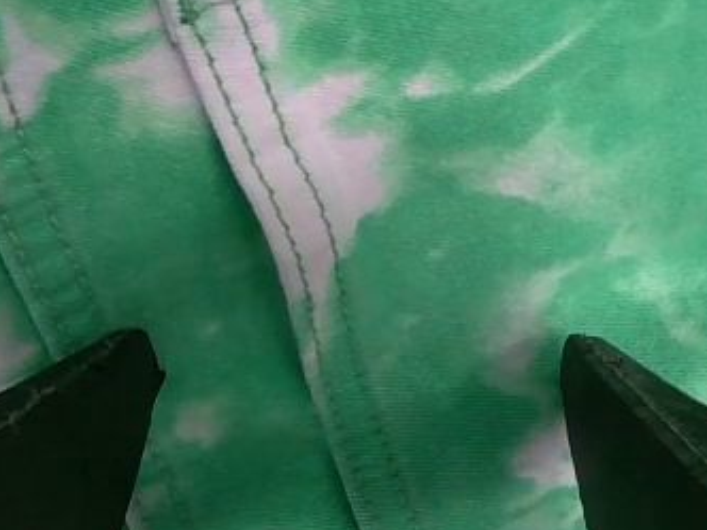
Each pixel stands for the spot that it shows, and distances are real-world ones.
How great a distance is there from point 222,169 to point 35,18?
0.110 feet

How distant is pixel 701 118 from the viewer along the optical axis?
0.460 feet

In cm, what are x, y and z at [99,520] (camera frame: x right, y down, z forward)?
(-3.9, 3.9, 12.8)

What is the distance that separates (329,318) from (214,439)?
0.105 feet

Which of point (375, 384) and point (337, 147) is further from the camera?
point (375, 384)

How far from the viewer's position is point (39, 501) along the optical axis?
10.7 centimetres

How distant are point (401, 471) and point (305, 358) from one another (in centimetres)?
3.2

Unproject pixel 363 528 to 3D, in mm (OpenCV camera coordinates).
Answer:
(2, 51, 162)

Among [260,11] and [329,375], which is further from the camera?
[329,375]

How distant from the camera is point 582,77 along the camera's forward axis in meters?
0.132

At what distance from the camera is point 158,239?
0.134 meters

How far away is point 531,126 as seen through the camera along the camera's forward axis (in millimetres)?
134

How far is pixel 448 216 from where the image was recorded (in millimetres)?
138

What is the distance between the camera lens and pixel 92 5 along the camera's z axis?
0.117m

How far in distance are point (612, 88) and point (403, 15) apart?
0.122 feet

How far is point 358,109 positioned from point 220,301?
40 mm

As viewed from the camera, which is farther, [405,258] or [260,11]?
[405,258]

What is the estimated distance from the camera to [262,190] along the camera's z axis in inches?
5.15

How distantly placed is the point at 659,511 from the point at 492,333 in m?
0.058

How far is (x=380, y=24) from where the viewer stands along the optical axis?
12.3 centimetres

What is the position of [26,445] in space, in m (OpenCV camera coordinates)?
(-0.040, 0.022, 0.104)
